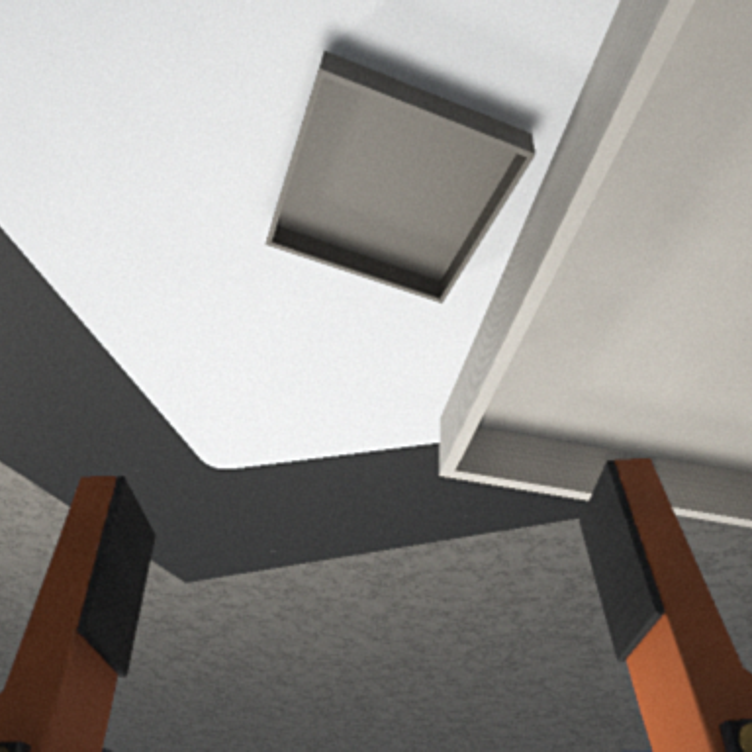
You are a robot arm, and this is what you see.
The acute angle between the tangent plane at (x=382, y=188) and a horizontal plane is 0°.
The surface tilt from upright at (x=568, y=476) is 0°.
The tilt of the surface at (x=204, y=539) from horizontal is 0°.
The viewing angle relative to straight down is 48°.
